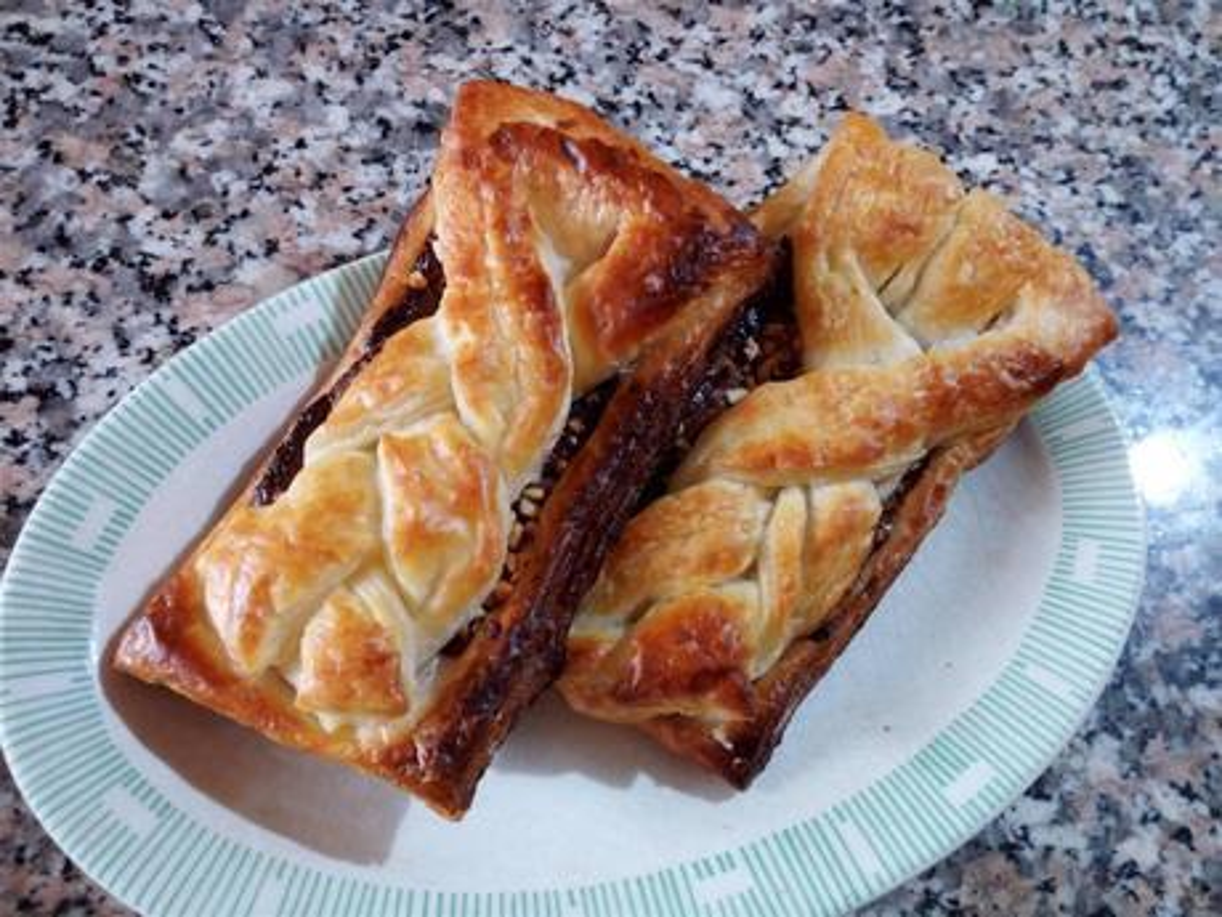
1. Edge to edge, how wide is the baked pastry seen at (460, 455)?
Around 58 mm
